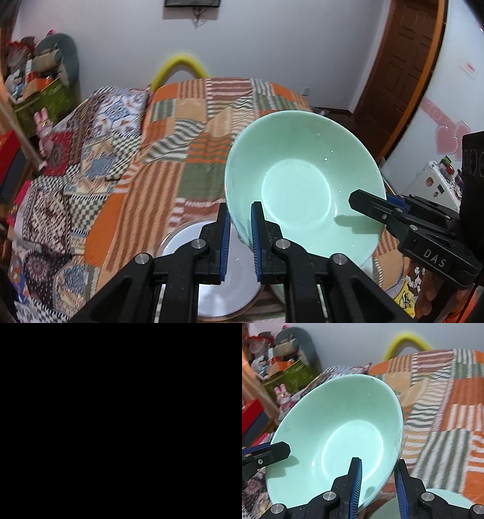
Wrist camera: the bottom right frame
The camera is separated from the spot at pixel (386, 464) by 5 in.
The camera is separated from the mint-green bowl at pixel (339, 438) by 7 in.
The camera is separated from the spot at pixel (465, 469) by 10 in.
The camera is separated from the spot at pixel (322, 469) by 7 in.
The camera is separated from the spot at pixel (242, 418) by 34 in.
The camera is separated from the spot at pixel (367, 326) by 54 in.
